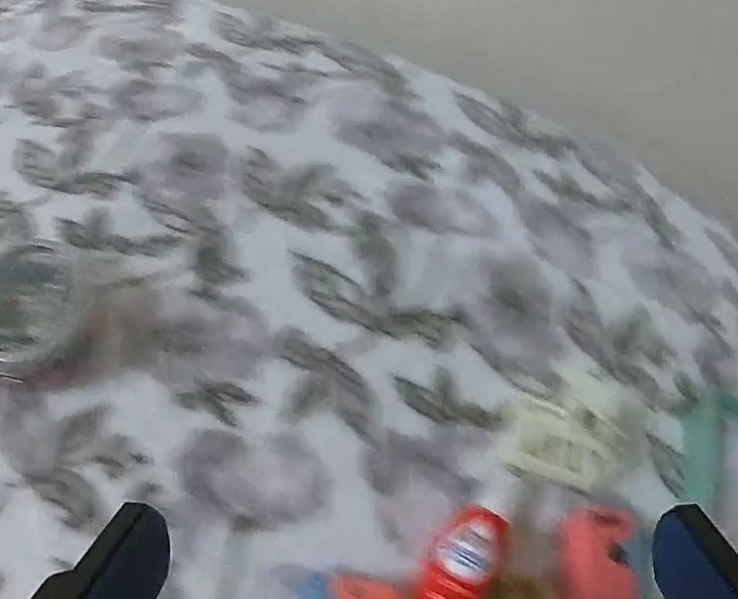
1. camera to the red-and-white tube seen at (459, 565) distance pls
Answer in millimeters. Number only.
225
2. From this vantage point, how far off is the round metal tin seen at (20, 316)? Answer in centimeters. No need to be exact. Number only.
24
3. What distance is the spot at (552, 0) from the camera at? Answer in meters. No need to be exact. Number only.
0.39
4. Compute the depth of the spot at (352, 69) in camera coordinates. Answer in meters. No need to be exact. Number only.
0.43
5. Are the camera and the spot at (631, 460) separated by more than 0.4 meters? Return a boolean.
false
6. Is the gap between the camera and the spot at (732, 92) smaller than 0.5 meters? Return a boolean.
true
